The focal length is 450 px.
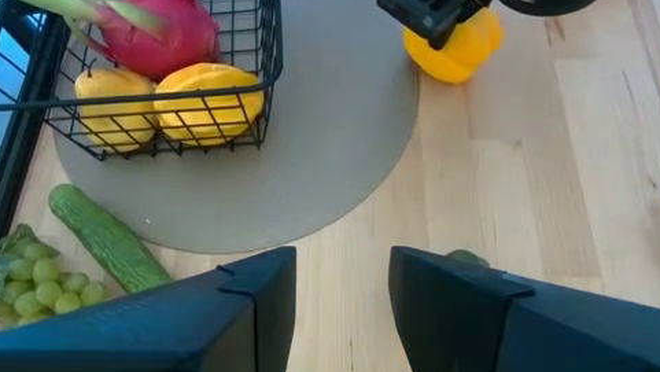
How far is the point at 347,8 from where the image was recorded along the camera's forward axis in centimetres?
50.2

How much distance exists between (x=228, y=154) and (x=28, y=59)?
0.911 ft

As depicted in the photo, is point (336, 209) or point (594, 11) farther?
point (594, 11)

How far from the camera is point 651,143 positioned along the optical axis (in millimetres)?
447

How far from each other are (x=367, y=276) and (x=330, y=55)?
23.6cm

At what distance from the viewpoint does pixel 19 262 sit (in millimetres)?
330

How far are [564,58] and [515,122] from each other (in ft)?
0.349

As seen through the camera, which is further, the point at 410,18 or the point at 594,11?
the point at 594,11

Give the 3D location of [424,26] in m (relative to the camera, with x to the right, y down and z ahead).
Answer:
(0.068, -0.116, 0.328)

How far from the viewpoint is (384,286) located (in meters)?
0.382

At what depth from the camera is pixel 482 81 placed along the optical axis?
1.538ft

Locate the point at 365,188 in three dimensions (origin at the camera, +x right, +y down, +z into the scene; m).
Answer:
(0.032, 0.003, 0.411)

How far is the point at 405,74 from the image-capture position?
46.5 cm

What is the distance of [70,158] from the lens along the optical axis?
0.423 m

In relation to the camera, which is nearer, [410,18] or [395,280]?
[395,280]

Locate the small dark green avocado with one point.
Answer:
(460,257)

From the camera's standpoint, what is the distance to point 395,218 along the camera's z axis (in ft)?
1.329

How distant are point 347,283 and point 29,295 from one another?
0.252m
